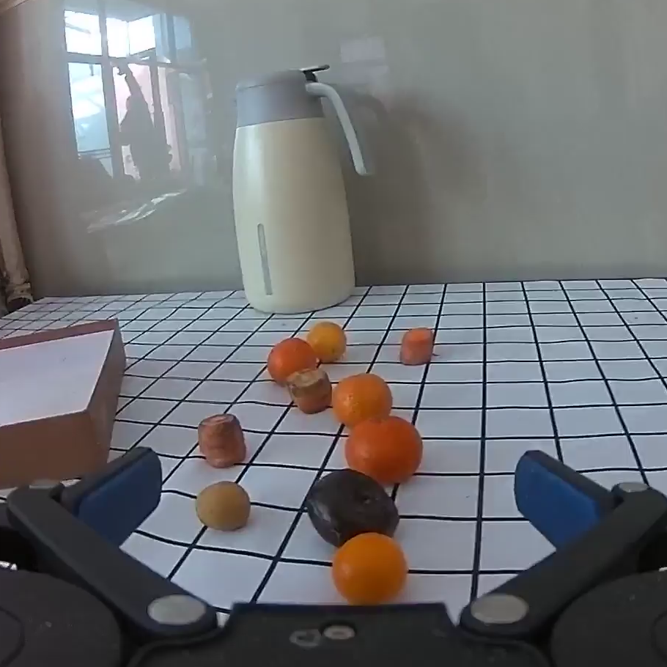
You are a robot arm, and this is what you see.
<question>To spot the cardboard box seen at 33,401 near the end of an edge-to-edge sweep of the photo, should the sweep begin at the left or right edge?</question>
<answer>right</answer>
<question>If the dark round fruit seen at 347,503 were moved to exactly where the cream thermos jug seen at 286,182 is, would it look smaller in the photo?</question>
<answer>yes</answer>
